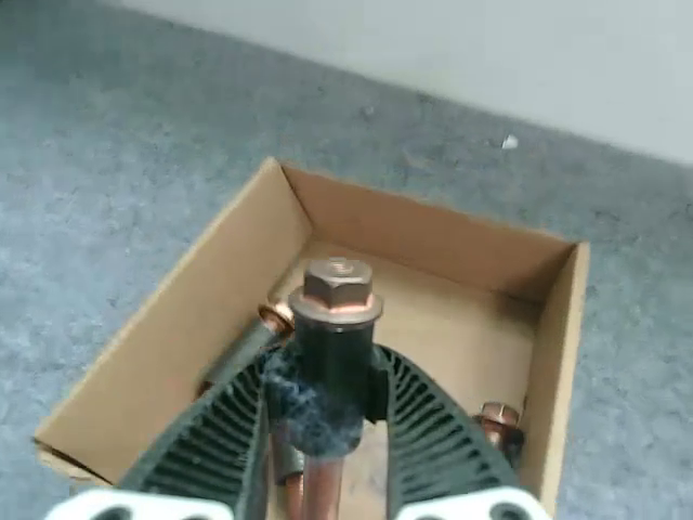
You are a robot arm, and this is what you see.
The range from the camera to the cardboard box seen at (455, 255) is 24 cm.
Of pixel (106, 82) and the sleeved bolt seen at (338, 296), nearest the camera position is the sleeved bolt seen at (338, 296).
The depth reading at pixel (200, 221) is 29 cm.
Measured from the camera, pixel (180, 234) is 28 cm away.
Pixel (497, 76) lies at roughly 34 cm from the camera.
